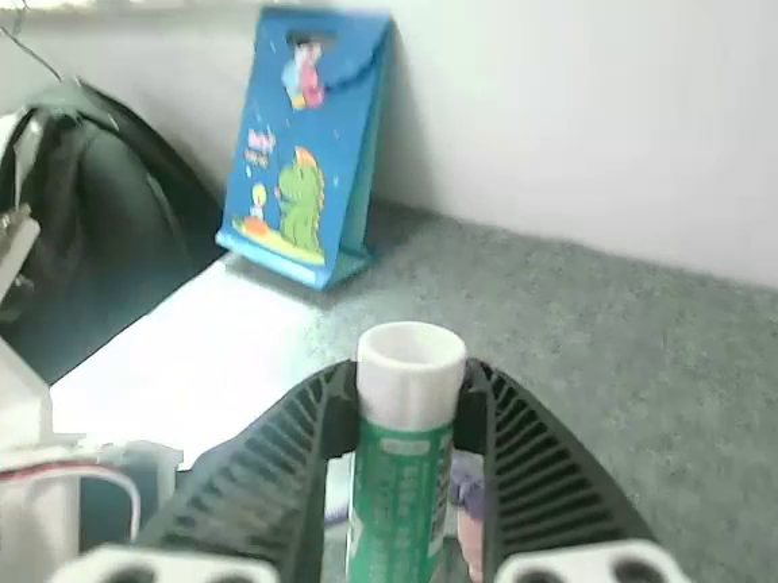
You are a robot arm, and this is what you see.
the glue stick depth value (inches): 4.7
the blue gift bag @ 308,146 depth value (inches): 24.9
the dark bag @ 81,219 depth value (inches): 33.2
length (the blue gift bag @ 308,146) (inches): 11.0
